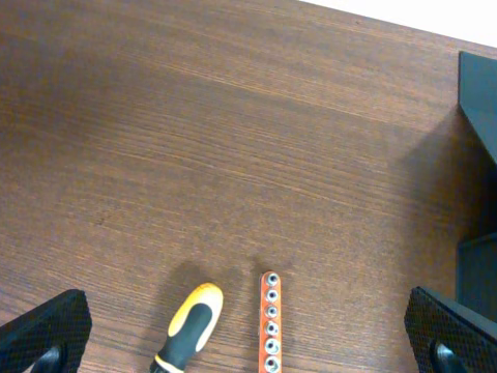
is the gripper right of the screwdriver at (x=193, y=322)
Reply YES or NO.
YES.
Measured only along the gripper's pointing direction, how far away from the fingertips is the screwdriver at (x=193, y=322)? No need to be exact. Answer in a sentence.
Moving straight along its axis, the tool tip reaches the level of the screwdriver at (x=193, y=322) after 107 mm.
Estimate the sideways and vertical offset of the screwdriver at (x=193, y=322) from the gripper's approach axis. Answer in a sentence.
In gripper coordinates, pointing the fingers straight at the screwdriver at (x=193, y=322) calls for a shift of 42 mm to the left and 126 mm down.
